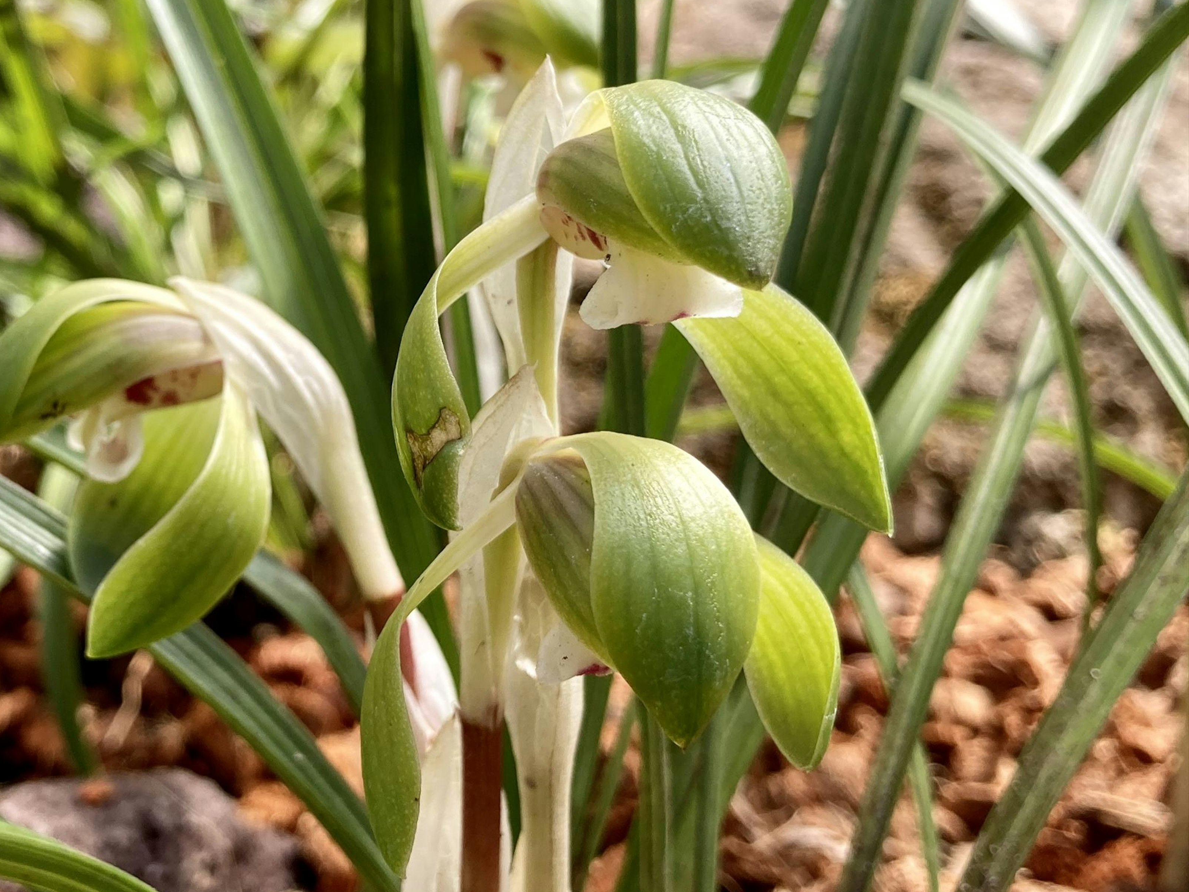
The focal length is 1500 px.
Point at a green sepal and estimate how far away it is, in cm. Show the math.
Pixel: (431, 369)
Edge pixels: (417, 500), (525, 197)
Size in pixels = √((525 - 417)² + (500 - 197)²) = 322 px
Real size ≈ 2.9 cm
Depth = focal length · real size / size in pixels = 1500 · 2.9 / 322 = 13.5 cm
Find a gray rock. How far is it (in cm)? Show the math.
Pixel: (162, 836)
Edge pixels: (8, 787), (299, 884)
Size in pixels = √((299 - 8)² + (884 - 787)²) = 307 px
Real size ≈ 5.2 cm
Depth = focal length · real size / size in pixels = 1500 · 5.2 / 307 = 25.4 cm
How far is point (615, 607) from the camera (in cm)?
12.4
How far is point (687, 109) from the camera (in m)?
0.127
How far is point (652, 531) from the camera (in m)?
0.125
